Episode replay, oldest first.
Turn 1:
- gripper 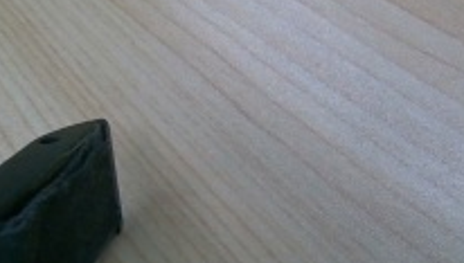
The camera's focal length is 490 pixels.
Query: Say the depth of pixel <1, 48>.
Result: 0.121 m
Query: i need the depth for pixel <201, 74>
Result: 0.111 m
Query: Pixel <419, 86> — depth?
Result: 0.103 m
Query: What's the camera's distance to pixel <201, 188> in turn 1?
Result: 0.101 m
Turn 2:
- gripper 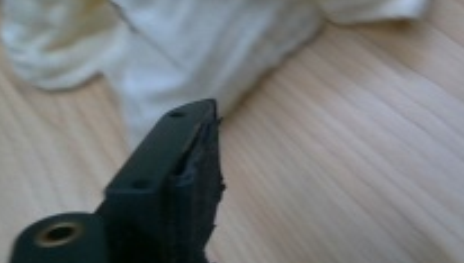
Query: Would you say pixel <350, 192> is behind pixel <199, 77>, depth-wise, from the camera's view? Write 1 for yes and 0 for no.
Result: 0
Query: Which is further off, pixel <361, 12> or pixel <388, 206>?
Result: pixel <361, 12>
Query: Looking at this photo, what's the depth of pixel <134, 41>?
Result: 0.156 m
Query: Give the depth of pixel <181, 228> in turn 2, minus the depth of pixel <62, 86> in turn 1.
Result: -0.041 m
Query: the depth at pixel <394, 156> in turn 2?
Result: 0.135 m
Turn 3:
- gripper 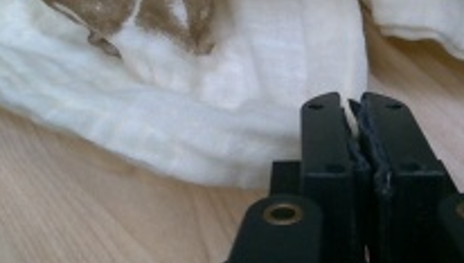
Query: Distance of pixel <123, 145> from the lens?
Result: 0.117 m
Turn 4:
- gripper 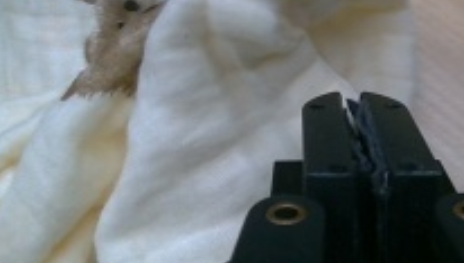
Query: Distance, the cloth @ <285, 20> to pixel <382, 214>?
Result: 0.056 m
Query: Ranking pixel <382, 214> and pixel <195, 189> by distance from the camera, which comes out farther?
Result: pixel <195, 189>
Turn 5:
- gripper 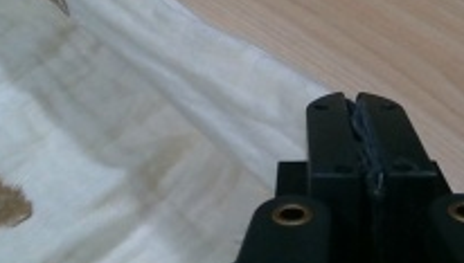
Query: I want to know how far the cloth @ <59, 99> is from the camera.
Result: 0.219 m
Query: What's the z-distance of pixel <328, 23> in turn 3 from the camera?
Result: 0.122 m
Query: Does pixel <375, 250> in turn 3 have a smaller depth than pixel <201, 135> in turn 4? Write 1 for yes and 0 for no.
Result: 1
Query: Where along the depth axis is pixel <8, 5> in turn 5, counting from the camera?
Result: 0.257 m
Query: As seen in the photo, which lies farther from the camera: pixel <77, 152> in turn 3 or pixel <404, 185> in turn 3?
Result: pixel <77, 152> in turn 3
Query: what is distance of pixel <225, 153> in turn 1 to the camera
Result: 0.103 m
